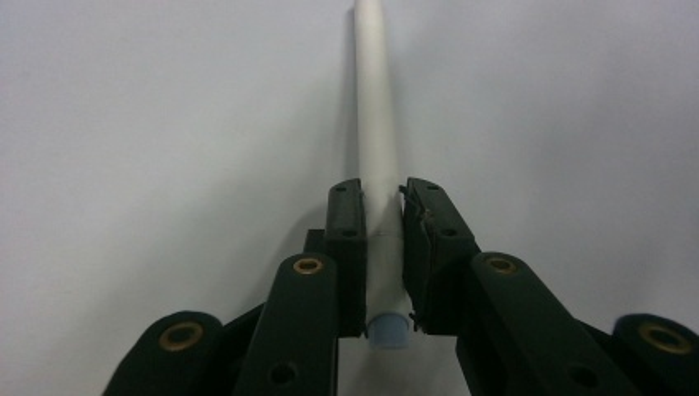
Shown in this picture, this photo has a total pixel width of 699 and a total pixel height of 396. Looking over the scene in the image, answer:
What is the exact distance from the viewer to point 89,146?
0.13m

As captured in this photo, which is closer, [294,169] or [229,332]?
[229,332]

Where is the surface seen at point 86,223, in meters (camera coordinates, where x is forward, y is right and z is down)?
(0.117, -0.087, 0.008)

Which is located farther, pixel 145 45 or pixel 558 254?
pixel 145 45

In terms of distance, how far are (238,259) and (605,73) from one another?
0.17 meters

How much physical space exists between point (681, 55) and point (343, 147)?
0.16 m

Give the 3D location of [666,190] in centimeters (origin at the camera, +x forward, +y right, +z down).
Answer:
(12.9, 11.5, -0.3)

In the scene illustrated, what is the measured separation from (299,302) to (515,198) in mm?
95

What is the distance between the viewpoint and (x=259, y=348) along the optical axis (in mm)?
51

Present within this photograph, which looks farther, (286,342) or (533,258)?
(533,258)

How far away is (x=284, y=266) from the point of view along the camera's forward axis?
2.79 inches

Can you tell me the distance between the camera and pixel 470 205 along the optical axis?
124mm

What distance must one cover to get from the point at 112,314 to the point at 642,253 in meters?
0.17

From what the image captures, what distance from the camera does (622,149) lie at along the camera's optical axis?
5.34 inches

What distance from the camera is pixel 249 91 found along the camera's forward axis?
5.58 inches

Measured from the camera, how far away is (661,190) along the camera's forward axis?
12.9 cm

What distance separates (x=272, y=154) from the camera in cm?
13.0

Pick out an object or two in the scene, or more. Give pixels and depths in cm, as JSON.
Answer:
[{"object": "pen", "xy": [375, 141], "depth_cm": 10.0}]
